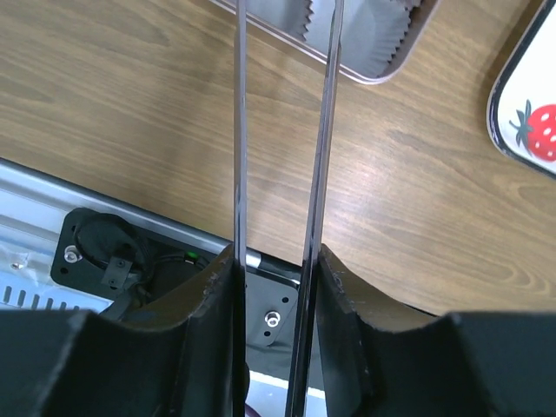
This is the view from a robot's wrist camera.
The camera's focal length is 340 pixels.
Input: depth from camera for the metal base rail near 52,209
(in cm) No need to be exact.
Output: about 27 cm
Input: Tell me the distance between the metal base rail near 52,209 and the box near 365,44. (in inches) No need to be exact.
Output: about 11 in
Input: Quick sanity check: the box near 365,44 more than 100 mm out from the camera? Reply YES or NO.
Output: YES
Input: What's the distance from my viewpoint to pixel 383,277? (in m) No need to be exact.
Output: about 0.32 m
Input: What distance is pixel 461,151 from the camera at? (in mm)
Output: about 278 mm
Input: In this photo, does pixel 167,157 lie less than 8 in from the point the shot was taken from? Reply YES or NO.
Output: NO
